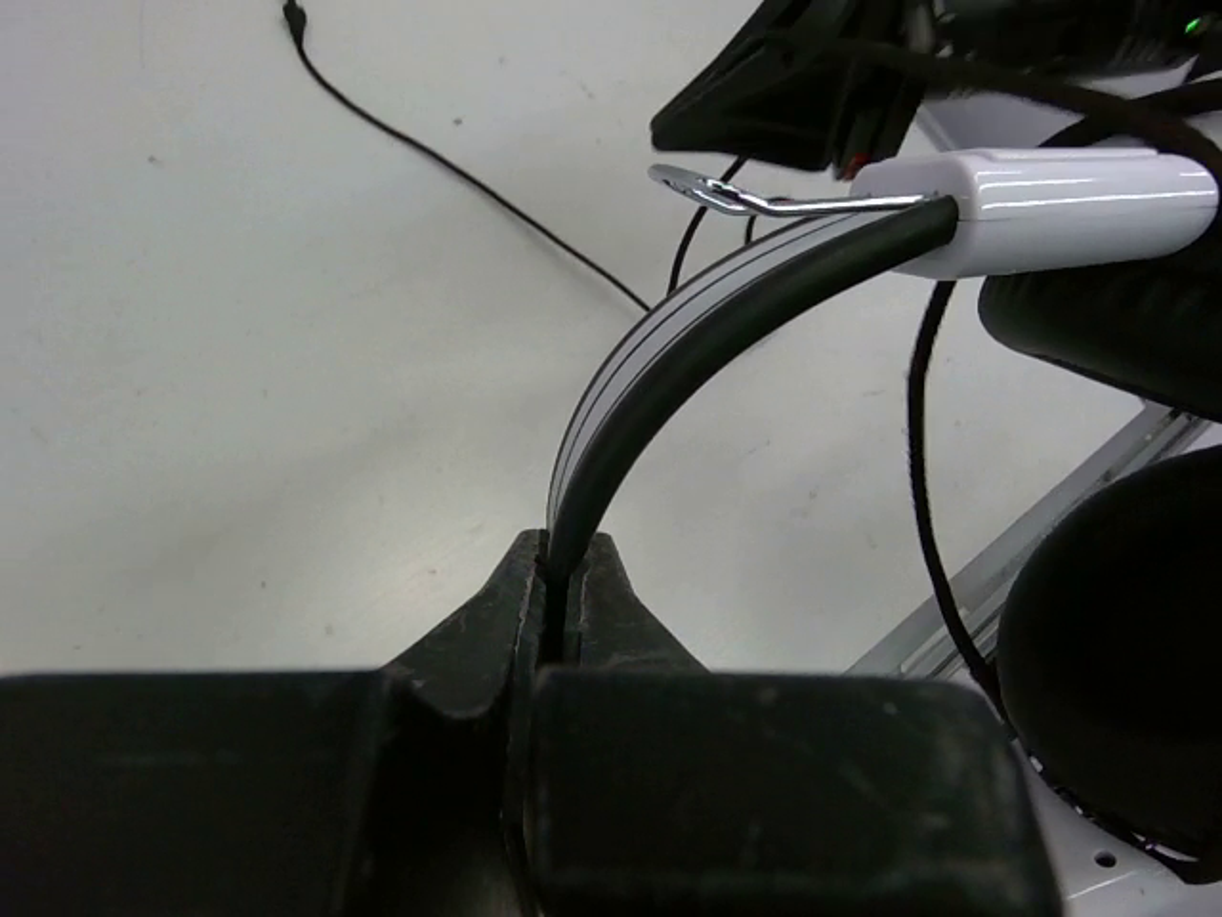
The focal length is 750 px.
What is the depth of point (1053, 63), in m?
0.276
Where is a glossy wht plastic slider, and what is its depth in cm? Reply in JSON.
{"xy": [1037, 209], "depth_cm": 10.2}
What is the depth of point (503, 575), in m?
0.116
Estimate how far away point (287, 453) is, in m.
0.449
